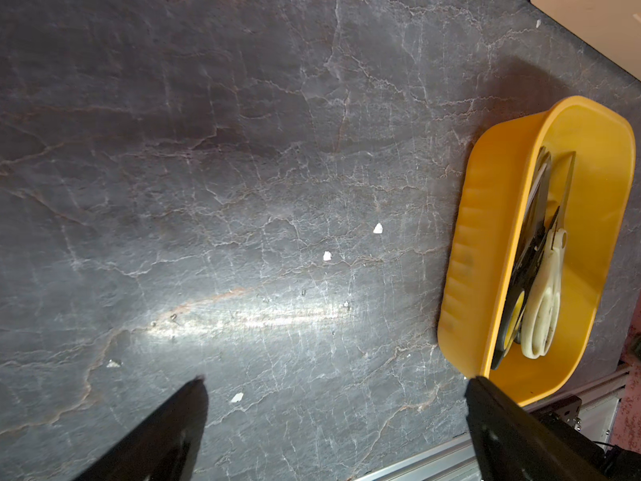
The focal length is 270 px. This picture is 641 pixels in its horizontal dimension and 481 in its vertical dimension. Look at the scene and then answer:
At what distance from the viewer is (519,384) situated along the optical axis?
25.8 centimetres

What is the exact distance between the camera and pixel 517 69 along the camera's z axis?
0.792 ft

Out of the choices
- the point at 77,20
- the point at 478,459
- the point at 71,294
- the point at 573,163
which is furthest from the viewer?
the point at 573,163

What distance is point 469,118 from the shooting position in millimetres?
231

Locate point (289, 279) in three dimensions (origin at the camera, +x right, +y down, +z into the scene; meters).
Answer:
(-0.022, 0.026, 0.197)

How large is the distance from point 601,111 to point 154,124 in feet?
1.018

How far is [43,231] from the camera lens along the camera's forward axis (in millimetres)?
143

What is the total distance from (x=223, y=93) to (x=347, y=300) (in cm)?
15.9

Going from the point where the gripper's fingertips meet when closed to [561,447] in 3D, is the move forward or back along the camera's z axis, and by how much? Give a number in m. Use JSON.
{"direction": "back", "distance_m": 0.035}

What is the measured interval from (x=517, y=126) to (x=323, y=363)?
0.767ft

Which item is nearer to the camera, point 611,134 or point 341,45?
point 341,45

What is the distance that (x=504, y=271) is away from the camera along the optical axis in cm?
18.9

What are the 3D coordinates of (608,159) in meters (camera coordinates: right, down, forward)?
(0.276, -0.072, 0.241)

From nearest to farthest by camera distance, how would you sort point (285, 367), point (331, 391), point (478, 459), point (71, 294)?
point (478, 459) < point (71, 294) < point (285, 367) < point (331, 391)

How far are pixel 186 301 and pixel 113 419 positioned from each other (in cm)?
7.9

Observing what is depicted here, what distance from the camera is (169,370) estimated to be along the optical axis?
179 millimetres

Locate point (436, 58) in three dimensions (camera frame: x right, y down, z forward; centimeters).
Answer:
(9.2, -13.4, 20.6)

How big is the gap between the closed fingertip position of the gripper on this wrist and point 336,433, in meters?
0.187

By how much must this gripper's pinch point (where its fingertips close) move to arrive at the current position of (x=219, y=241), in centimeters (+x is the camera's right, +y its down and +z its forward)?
(-6.9, -4.9, 7.9)

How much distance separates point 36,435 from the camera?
0.159 meters

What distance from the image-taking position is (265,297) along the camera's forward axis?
7.60 inches

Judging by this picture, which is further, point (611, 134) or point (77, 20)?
point (611, 134)

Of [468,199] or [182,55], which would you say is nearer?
[182,55]

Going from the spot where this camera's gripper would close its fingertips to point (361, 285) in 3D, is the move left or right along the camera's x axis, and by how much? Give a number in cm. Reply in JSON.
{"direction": "right", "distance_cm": 2.9}

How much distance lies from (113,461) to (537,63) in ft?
1.248

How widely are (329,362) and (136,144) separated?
19.2 centimetres

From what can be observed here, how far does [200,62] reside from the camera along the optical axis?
152 millimetres
